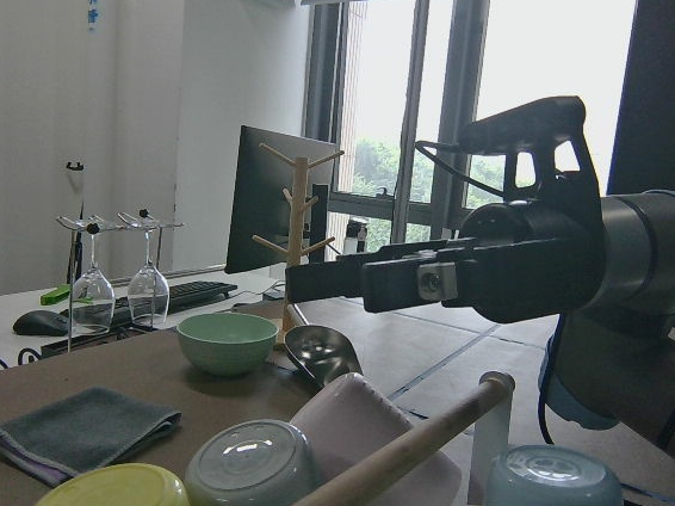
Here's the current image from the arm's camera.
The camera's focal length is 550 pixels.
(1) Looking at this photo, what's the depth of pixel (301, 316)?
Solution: 86.5 cm
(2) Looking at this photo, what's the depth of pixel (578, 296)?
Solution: 35.9 cm
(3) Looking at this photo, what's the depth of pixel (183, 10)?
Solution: 236.3 cm
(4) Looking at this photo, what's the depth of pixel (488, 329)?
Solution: 108.5 cm
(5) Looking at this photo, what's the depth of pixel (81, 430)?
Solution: 54.3 cm
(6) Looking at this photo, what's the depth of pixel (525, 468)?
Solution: 25.7 cm
